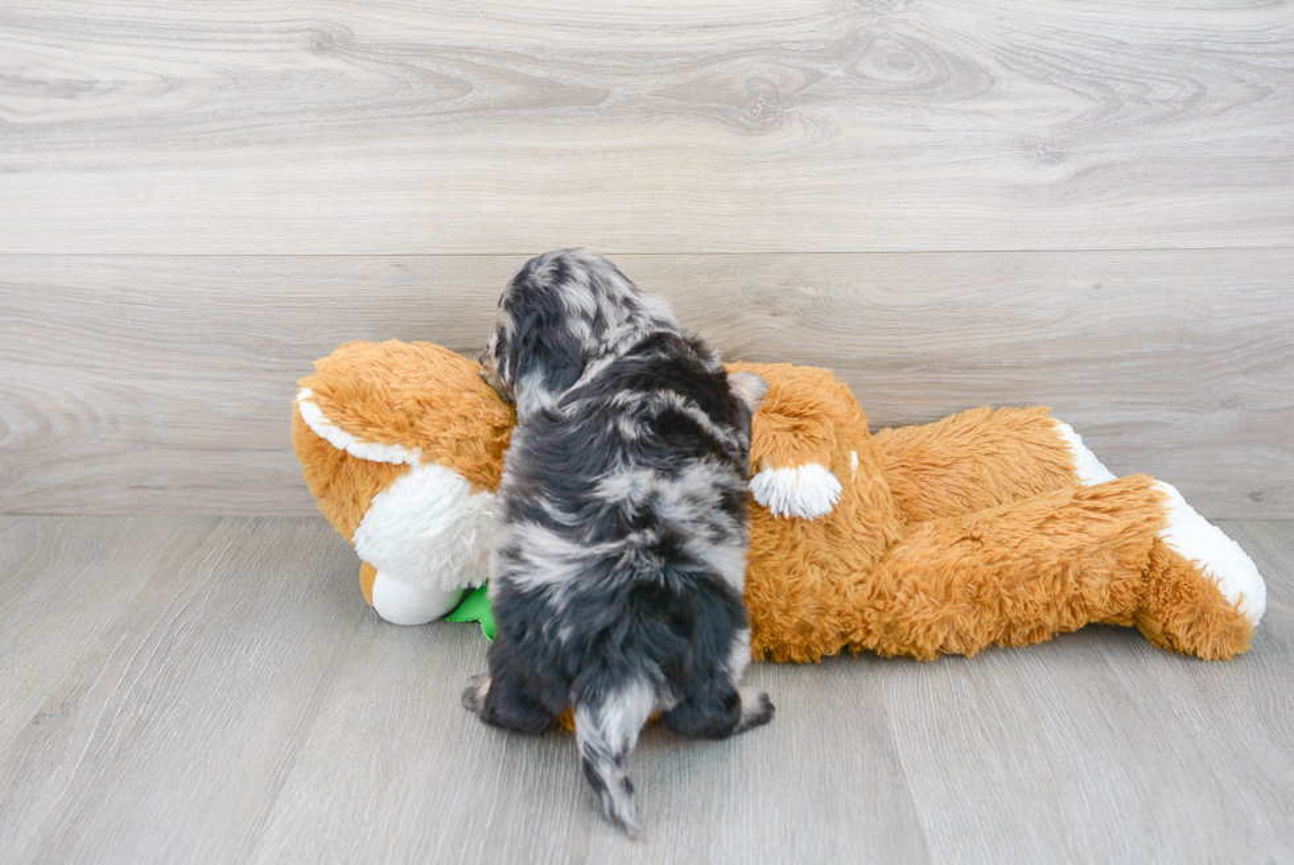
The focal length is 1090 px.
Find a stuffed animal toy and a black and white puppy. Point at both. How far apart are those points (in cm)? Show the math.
Stuffed animal toy: at (815, 519), depth ≈ 66.0 cm
Black and white puppy: at (614, 523), depth ≈ 56.3 cm
Difference in the image plane ≈ 11.9 cm
Depth difference = 66.0 - 56.3 = 9.7 cm
Straight-line distance = √(difference in the image plane² + depth difference²) = √(11.9² + 9.7²) = 15.4 cm
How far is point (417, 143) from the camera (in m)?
0.737
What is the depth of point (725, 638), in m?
0.574
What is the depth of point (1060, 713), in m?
0.626
